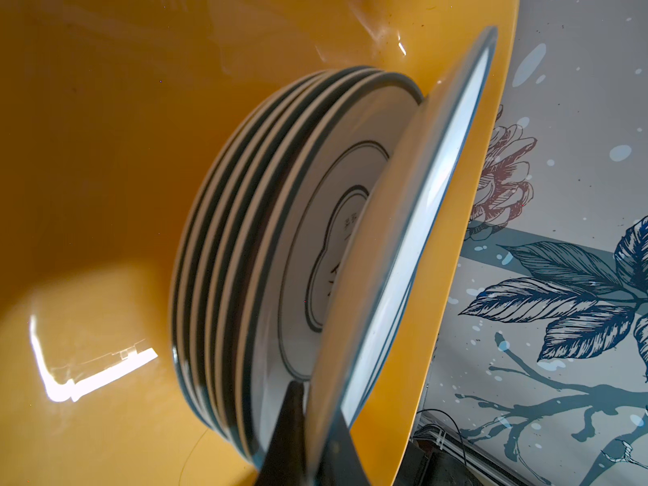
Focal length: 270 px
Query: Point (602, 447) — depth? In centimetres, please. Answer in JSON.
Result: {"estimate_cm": 59.0}
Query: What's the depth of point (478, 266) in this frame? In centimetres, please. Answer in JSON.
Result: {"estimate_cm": 64.6}
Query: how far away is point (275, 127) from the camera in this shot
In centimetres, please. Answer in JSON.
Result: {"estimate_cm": 7.7}
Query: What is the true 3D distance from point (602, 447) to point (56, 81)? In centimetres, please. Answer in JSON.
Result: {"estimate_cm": 92.0}
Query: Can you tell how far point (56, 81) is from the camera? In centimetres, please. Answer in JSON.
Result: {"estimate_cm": 6.6}
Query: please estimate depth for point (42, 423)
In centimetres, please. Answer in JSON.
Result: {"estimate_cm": 8.3}
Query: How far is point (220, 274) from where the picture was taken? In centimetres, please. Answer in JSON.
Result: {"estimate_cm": 7.4}
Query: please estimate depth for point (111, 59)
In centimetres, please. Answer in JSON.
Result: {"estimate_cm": 7.4}
